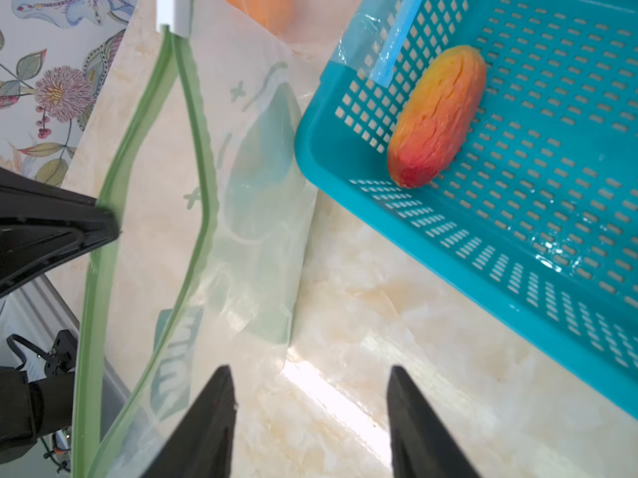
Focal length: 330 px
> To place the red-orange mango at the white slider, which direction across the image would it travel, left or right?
left
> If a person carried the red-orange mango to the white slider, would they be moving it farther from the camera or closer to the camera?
closer
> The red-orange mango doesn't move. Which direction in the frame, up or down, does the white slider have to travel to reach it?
down
